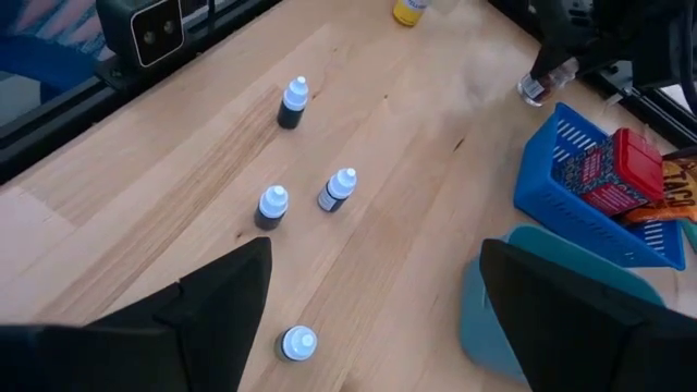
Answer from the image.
Operator: teleop check: sideways distance from claw to the blue basket located at 647,245? No need to be exact.
Robot: Right: 10 inches.
Operator: Forward distance along the gripper's pointing direction, fingertips to the blue basket located at 647,245? No need to be exact.
Robot: 7 inches.
Operator: Which side would I find the red cereal carton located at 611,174 on relative to my fingers, left or right?
Robot: Right.
